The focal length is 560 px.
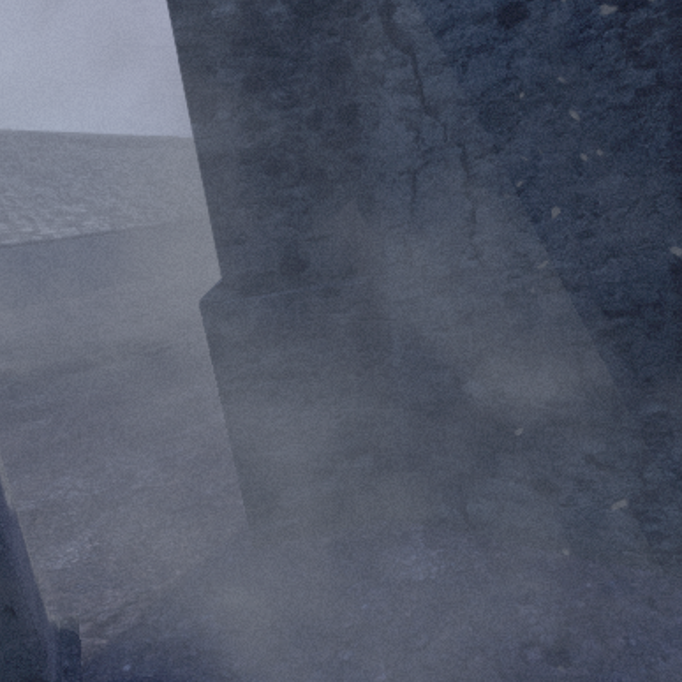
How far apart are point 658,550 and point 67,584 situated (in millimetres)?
4811

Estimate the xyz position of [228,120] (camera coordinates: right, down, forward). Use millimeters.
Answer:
(-848, -1677, 4314)

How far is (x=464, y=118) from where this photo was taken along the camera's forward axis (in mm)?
3925

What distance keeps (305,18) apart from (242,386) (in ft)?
9.53

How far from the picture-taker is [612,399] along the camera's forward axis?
12.7 feet

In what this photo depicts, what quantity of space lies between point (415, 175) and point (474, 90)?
716mm

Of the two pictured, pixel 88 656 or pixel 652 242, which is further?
pixel 88 656

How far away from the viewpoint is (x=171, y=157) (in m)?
40.8

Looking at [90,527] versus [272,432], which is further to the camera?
[90,527]

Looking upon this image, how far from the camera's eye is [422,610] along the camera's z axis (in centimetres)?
405

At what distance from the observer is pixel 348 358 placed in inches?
189

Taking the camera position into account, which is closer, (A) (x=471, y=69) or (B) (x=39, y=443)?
(A) (x=471, y=69)

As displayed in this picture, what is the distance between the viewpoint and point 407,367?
4.72 meters

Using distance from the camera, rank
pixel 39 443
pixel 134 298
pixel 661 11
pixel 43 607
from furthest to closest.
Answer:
pixel 134 298 > pixel 39 443 > pixel 43 607 > pixel 661 11

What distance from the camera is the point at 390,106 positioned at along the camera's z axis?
418 cm

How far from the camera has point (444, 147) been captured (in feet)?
13.3

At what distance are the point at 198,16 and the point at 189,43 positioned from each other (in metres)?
0.19

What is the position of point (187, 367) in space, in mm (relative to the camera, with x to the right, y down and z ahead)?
(-3126, 535, 11781)

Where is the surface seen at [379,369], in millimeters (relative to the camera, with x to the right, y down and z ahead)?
(344, 240, 4855)

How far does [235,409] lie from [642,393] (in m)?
3.14

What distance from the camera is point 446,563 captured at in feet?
14.8

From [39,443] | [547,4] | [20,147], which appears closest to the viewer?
[547,4]

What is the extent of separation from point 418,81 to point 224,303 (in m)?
2.24
